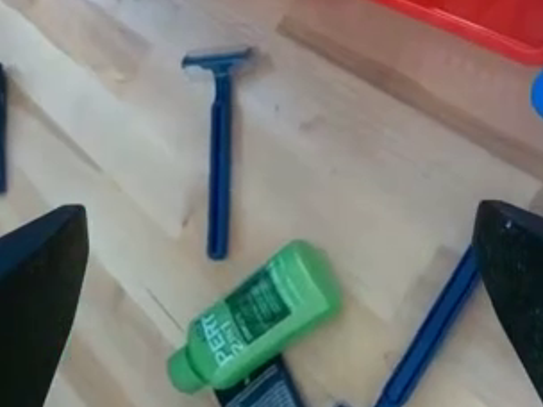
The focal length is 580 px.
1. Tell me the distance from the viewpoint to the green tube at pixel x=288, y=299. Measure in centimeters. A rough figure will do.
The camera is 26 cm from the green tube at pixel x=288, y=299.
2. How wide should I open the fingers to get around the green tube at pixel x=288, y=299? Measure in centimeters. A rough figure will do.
Somewhere near 3 cm.
